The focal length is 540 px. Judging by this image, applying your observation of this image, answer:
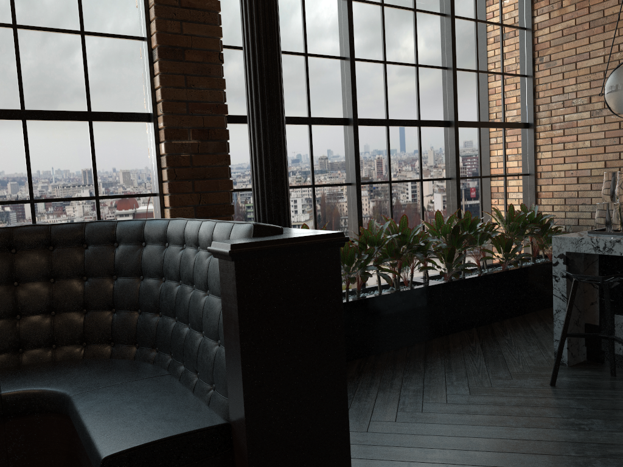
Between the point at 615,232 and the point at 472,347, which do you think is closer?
the point at 615,232

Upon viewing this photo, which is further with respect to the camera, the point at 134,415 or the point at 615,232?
the point at 615,232

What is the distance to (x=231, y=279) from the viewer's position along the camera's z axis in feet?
5.98

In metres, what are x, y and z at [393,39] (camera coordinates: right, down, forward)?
(0.75, -1.77, 4.91)

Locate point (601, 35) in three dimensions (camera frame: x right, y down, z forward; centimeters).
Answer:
(280, -191, 522)

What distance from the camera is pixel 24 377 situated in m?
2.52

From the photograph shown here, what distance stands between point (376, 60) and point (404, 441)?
3305mm

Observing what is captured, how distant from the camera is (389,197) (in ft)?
16.3

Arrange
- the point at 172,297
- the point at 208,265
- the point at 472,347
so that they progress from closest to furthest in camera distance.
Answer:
the point at 208,265
the point at 172,297
the point at 472,347

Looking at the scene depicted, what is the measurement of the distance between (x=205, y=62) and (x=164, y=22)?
1.19 feet

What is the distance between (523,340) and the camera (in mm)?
4362

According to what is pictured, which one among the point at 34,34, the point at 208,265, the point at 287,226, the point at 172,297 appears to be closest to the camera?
the point at 208,265

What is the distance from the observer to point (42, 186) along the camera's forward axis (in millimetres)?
3434

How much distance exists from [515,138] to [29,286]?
4.96 metres

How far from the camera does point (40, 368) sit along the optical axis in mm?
2670

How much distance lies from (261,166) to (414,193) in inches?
103

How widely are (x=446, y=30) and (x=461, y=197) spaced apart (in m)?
1.63

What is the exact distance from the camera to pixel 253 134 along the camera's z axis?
282cm

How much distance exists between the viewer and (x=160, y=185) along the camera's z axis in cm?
375

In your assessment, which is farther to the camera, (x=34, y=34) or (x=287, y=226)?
(x=34, y=34)

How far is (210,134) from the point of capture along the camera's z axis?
12.5ft

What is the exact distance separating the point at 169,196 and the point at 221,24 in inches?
50.4

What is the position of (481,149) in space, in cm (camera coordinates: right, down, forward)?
(176, -87, 559)
